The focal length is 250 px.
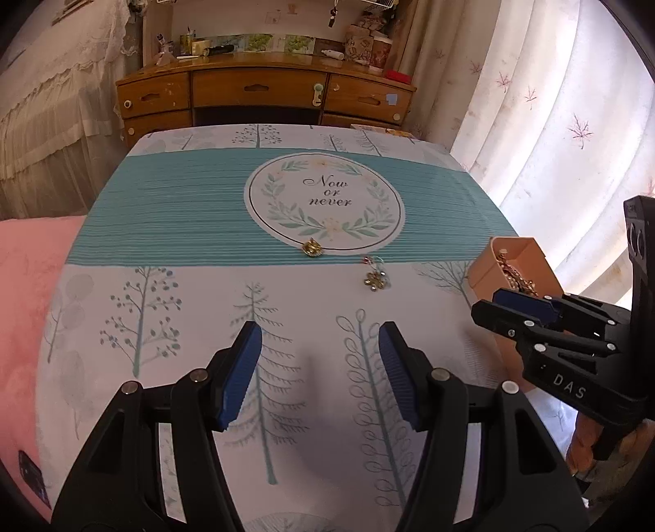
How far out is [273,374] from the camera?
0.545 feet

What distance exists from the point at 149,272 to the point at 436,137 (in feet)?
3.099

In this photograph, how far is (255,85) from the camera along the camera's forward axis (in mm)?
719

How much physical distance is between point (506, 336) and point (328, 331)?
0.444ft

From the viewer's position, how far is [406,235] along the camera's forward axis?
0.929 ft

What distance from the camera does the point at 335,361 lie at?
0.180 meters

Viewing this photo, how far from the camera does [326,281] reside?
0.226 meters

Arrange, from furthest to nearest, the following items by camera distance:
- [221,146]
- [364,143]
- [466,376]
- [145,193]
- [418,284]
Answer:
[364,143]
[221,146]
[145,193]
[418,284]
[466,376]

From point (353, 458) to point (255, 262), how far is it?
18.4 cm

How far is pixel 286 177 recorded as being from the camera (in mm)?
318

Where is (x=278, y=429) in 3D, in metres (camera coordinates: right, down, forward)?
(-0.029, 0.118, 0.140)

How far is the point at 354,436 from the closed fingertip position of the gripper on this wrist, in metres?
0.096

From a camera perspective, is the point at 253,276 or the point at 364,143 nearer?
the point at 253,276

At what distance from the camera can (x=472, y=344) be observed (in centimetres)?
20.3

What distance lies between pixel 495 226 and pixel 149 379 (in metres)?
0.485

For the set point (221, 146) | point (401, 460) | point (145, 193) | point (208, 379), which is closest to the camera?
point (208, 379)

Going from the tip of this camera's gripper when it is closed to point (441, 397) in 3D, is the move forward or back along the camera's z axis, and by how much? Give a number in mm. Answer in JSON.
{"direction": "back", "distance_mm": 70}

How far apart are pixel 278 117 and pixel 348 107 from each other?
26.8 cm

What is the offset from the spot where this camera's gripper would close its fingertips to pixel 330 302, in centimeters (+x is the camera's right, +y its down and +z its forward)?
(0.9, 0.4, 8.2)

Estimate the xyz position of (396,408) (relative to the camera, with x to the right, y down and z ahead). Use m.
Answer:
(0.058, 0.115, 0.160)

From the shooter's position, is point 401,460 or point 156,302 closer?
point 401,460

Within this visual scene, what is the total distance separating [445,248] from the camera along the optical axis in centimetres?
28.2

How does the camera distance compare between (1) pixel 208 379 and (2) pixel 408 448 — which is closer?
(1) pixel 208 379

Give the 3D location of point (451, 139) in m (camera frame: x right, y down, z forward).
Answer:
(0.442, -0.397, 0.699)

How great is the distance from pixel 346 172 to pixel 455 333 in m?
0.260

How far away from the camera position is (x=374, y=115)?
855mm

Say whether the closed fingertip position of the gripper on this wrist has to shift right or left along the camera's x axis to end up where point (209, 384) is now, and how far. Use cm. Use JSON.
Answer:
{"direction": "left", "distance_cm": 3.7}
